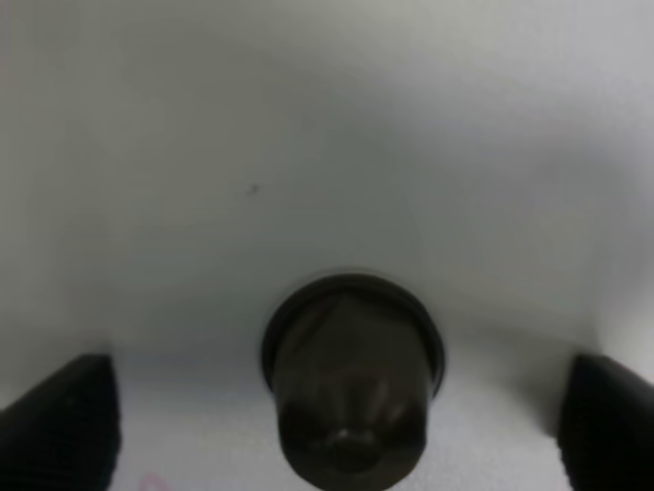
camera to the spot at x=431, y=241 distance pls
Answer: 4.3 inches
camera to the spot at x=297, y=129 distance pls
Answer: 4.1 inches
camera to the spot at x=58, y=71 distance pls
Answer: 4.1 inches
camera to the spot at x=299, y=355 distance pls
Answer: 3.9 inches
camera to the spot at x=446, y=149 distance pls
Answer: 4.1 inches
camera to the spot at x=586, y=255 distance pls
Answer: 4.3 inches
